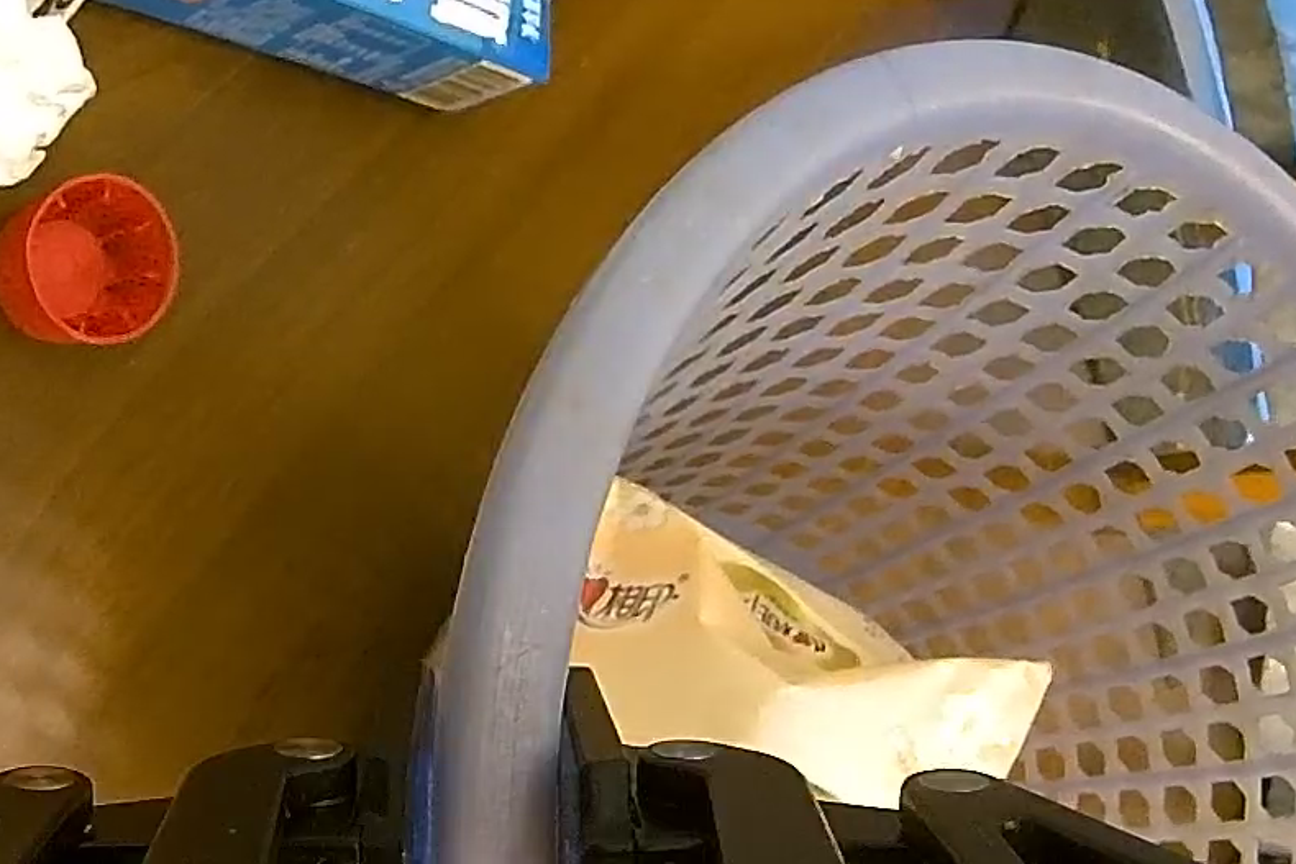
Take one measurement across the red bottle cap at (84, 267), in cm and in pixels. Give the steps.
True size ≈ 3.5 cm
Edges: (84, 176), (84, 343)
Size in the image = 343 - 176 = 167 px
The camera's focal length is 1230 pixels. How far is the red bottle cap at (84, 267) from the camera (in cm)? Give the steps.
Distance = focal length × true size / size in the image = 1230 × 3.5 / 167 = 25.8 cm
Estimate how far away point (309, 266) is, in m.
0.302
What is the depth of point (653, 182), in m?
0.394
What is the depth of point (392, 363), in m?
0.320
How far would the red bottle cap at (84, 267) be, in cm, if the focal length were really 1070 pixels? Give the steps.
Distance = focal length × true size / size in the image = 1070 × 3.5 / 167 = 22.4 cm
